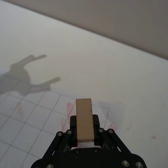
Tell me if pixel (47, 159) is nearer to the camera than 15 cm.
Yes.
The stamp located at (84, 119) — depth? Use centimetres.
Approx. 15.4 cm.
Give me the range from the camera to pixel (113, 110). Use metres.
Approx. 0.261 m.
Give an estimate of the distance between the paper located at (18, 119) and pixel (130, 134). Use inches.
Approx. 7.8 in.
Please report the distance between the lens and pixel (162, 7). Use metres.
Approx. 0.314 m.
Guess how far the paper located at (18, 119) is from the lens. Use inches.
Approx. 9.5 in.
